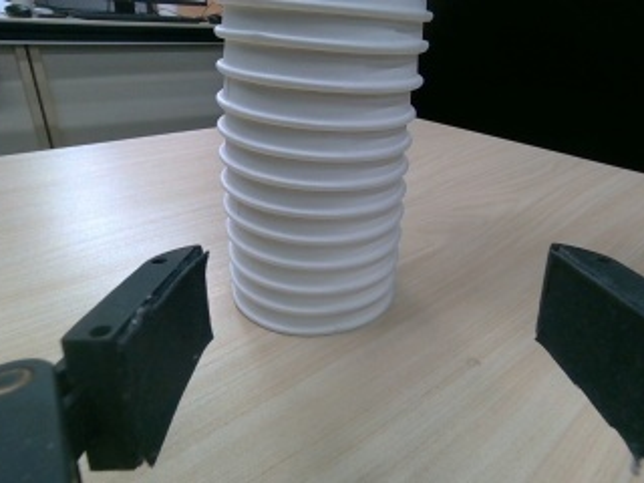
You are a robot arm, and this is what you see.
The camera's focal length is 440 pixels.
* **estimated depth of the spot at (238, 339):** 20.2 cm
* **the spot at (141, 214) distance to camera:** 32.0 cm
* **camera-to-spot at (562, 433) distance:** 15.9 cm
* **which nearer the spot at (584, 308) vs the spot at (236, 359):** The spot at (584, 308)
* **real distance the spot at (236, 359) to the spot at (375, 212):** 8.8 cm
* **the spot at (375, 212) depth:** 18.7 cm
* **measured depth of the spot at (602, 242):** 30.2 cm
